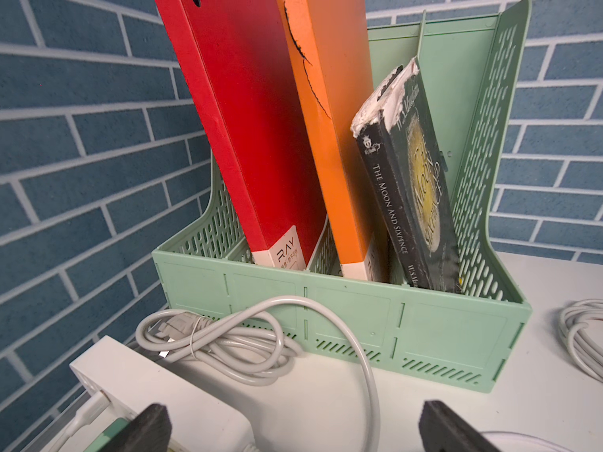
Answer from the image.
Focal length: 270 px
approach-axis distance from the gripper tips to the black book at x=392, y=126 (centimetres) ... 11
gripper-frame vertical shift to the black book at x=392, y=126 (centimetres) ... 8 up
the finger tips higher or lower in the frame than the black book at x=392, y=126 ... lower
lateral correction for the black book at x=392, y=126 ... right
